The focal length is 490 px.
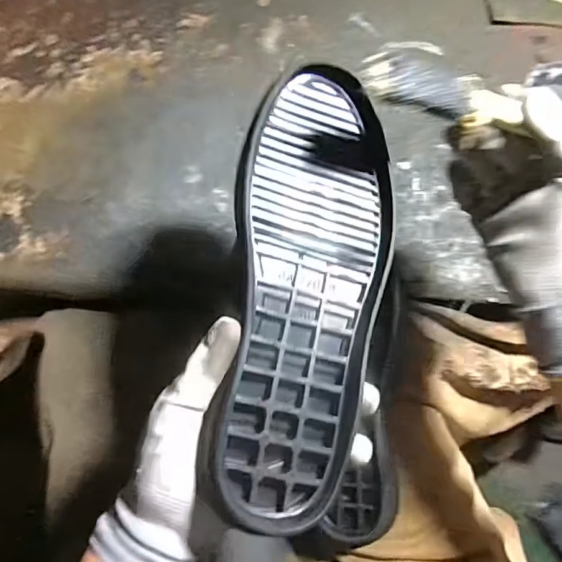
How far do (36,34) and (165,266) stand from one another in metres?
0.376

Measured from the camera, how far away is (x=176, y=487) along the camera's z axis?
26.0cm

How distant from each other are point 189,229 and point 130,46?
0.890 feet

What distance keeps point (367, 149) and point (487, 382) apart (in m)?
0.318

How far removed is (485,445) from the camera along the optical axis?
0.795 meters

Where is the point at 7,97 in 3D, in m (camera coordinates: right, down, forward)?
(-0.324, -0.217, 0.578)

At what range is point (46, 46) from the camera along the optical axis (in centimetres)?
61.4

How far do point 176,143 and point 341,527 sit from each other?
1.381 feet

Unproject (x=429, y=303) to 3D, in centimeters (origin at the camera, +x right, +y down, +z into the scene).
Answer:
(15.2, 2.3, 49.9)

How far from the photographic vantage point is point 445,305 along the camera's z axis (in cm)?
49.3

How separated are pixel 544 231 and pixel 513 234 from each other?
0.076ft

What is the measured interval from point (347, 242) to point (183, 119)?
0.331 m

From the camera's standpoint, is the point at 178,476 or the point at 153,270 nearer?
the point at 178,476

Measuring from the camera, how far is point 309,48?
0.588 meters

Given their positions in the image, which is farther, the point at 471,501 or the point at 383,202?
the point at 471,501

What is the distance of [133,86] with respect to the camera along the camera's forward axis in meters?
0.584

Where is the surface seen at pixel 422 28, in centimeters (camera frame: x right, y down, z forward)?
(17.4, -31.0, 60.1)

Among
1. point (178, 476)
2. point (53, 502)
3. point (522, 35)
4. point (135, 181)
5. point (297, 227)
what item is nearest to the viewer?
point (178, 476)

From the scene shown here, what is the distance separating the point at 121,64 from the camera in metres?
0.598

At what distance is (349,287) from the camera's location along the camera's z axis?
0.299 meters

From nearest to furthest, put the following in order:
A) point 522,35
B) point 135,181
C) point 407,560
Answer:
point 407,560, point 135,181, point 522,35

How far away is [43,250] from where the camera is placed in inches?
19.62
